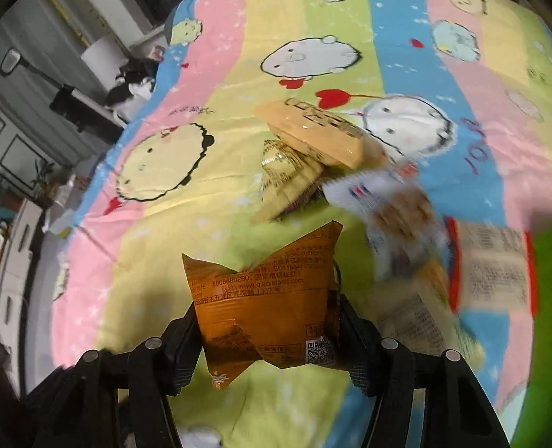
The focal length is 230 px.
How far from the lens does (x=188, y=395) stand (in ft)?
0.413

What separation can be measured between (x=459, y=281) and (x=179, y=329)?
0.162 metres

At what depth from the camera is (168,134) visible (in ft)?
0.915

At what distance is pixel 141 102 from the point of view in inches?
17.41

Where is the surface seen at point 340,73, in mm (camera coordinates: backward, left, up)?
(-255, -87, 201)

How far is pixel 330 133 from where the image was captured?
12.1 cm

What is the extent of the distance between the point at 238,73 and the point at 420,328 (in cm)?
39.9

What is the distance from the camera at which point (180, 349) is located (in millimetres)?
70

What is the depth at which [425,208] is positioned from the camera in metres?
0.109

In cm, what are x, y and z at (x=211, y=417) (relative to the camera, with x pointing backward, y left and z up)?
(-11.4, 4.4, -13.3)

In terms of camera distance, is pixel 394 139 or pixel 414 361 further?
pixel 394 139

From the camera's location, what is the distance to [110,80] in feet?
2.138

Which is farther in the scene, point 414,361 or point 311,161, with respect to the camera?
point 311,161

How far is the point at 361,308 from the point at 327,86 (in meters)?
0.252

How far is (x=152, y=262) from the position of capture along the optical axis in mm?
193

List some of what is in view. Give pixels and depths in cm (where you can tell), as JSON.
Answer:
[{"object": "orange snack packet", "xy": [268, 304], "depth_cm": 8.3}, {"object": "green box", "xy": [548, 337]}, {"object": "striped cartoon-print bedsheet", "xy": [181, 248]}]

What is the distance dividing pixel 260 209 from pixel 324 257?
0.205 ft

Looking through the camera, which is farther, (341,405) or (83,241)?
(83,241)
